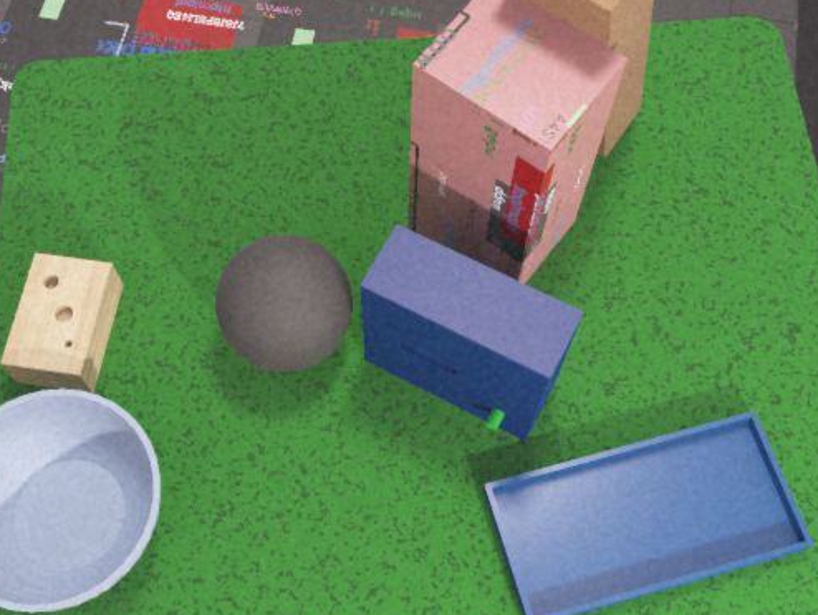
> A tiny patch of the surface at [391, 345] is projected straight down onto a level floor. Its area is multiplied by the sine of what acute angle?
0 deg
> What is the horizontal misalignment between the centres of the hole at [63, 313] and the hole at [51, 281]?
2 centimetres
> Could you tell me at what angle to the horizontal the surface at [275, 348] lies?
65 deg
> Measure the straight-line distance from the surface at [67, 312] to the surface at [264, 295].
11 centimetres
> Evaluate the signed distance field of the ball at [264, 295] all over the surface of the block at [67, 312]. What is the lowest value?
6 centimetres
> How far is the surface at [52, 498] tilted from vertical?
90 deg
